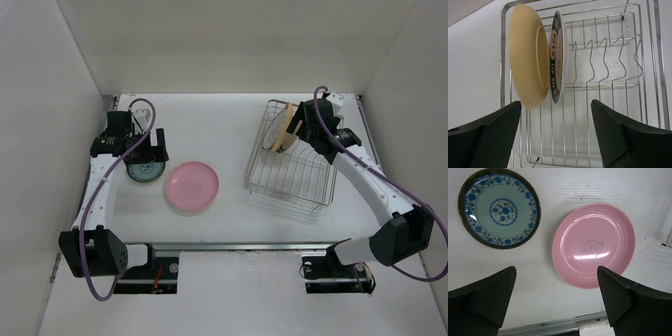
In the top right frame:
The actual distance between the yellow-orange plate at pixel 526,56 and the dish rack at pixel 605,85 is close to twenty-two centimetres.
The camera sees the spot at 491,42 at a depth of forty-four centimetres.
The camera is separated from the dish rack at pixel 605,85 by thirty-four centimetres.
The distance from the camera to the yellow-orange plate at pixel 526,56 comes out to twenty centimetres.
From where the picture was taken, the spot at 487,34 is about forty-four centimetres away.
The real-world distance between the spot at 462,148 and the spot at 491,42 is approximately forty-five centimetres.
